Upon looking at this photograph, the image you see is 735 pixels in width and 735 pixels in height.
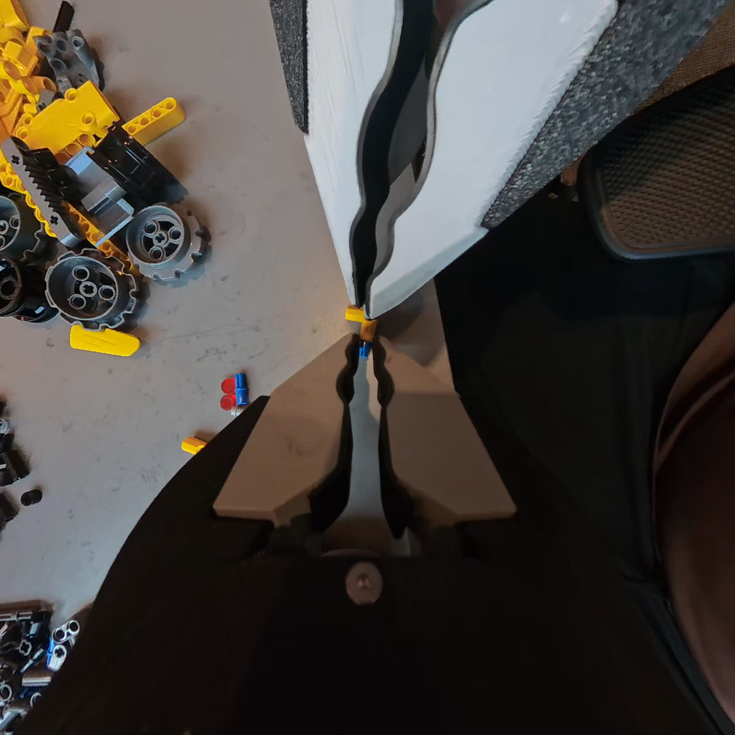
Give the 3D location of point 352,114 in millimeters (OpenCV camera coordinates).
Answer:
(-4, -67, 81)

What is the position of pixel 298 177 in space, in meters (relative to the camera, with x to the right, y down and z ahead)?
(-0.037, -0.100, 0.163)

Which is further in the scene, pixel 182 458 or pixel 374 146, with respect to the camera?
pixel 182 458

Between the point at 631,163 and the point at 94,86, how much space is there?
0.274m

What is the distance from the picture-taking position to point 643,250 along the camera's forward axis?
0.152 metres

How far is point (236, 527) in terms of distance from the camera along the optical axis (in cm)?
6.1

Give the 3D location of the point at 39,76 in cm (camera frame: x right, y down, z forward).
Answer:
(-18.1, -16.0, 17.0)

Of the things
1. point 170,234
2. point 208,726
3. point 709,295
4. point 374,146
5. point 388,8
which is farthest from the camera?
point 709,295

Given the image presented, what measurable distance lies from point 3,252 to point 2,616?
184mm

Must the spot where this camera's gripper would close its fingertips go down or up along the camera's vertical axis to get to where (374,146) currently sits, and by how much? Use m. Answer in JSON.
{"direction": "up", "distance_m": 0.049}

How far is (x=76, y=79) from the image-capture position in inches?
6.88

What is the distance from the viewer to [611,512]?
23.3cm

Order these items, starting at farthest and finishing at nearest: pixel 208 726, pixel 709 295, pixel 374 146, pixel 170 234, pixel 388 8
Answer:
pixel 709 295, pixel 170 234, pixel 374 146, pixel 388 8, pixel 208 726

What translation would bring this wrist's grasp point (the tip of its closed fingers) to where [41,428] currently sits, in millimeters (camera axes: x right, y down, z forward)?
(-175, 48, 14)

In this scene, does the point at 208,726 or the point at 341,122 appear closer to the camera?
the point at 208,726

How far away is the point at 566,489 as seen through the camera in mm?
245

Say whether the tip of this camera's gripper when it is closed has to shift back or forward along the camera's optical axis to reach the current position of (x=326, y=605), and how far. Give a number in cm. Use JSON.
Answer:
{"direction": "back", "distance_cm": 10.5}

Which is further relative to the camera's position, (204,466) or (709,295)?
(709,295)

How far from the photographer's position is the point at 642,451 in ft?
0.728

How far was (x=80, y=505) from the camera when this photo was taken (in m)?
0.162

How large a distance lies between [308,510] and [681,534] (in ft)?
0.884

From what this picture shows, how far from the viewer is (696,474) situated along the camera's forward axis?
20.2 cm

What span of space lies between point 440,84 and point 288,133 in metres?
0.130

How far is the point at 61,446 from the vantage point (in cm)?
16.4

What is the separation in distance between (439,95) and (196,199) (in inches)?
5.89

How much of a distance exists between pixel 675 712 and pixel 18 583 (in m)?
0.263

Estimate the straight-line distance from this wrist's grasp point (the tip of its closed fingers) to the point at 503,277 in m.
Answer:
0.152
